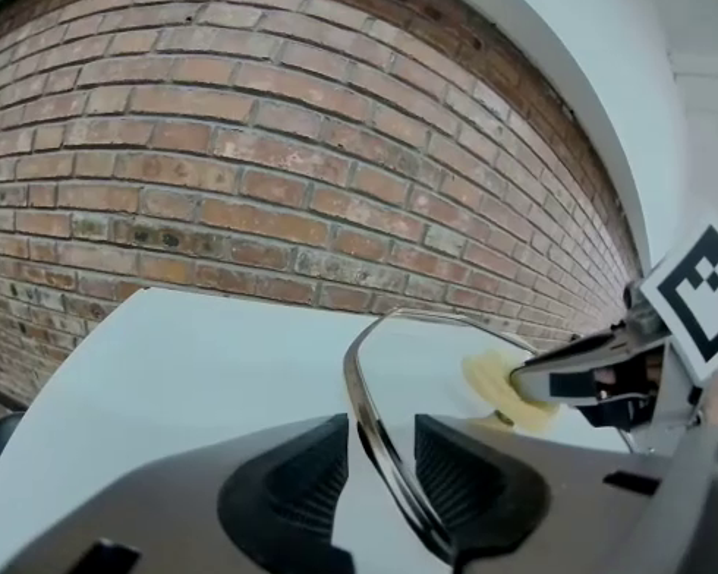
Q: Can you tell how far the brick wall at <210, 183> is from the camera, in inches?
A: Close to 13.2 inches.
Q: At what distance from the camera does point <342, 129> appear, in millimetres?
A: That's 354 millimetres.
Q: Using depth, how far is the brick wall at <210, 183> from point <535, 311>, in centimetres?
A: Just about 102.9 centimetres.
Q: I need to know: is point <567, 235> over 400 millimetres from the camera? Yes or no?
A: Yes
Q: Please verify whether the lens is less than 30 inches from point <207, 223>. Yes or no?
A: Yes
